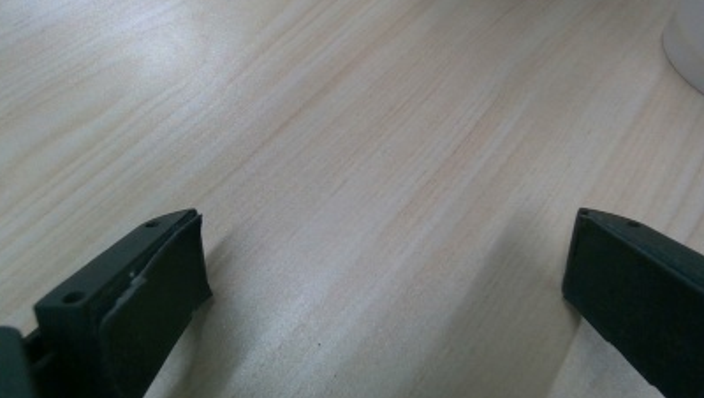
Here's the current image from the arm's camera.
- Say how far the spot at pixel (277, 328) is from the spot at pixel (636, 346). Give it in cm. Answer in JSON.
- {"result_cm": 7.6}
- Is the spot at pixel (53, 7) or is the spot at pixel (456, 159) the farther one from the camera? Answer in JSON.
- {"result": "spot at pixel (53, 7)"}
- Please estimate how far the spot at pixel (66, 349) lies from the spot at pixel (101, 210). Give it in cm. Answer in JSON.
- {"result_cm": 6.7}
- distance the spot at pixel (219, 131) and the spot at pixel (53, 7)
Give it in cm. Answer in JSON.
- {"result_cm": 9.4}
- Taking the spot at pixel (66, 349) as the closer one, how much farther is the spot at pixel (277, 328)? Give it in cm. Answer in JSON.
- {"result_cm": 4.2}
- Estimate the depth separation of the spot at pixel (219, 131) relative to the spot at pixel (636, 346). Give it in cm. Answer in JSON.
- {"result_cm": 5.2}
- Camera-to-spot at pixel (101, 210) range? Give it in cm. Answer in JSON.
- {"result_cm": 11.0}
